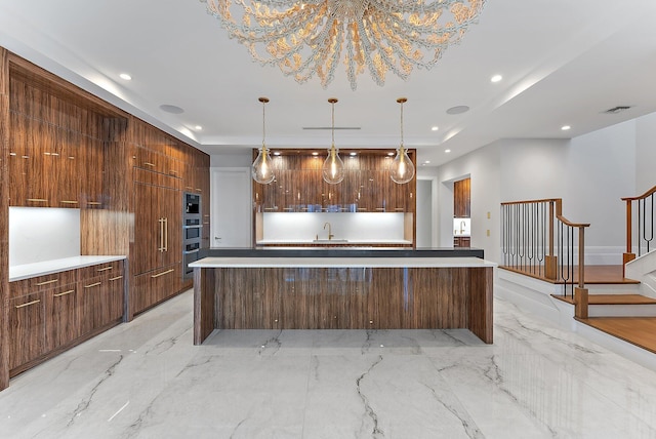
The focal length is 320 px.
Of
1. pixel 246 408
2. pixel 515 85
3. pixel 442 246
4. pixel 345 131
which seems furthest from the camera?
pixel 442 246

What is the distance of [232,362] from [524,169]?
562 cm

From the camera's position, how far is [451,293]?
12.7 feet

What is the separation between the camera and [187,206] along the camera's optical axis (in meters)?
5.90

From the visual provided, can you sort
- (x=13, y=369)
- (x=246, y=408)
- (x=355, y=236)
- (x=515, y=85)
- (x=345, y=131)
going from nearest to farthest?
(x=246, y=408)
(x=13, y=369)
(x=515, y=85)
(x=345, y=131)
(x=355, y=236)

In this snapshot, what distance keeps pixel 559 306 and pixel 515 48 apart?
3.15m

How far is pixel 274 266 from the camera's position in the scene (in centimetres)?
326

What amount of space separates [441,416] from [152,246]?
4320 mm

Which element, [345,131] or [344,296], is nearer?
[344,296]

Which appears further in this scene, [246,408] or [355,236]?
[355,236]

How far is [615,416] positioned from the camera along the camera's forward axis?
2.17m

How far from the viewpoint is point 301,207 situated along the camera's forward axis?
21.1 feet

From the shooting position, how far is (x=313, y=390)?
251 cm

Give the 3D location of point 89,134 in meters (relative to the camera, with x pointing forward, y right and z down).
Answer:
(3.92, -2.89, -1.02)

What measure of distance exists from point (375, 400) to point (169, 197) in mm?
4469

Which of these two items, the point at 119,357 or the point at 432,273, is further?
the point at 432,273

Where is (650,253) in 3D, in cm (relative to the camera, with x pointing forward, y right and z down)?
(421, 420, 45)

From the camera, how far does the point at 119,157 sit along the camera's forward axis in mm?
4195

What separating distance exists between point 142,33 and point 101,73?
1123mm

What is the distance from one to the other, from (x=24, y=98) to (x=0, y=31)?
806mm

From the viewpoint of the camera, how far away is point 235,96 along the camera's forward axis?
4.11 metres

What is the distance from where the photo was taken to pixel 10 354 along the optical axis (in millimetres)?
2652

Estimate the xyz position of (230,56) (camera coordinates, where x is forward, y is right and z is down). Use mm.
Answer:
(3100, -938, -1556)
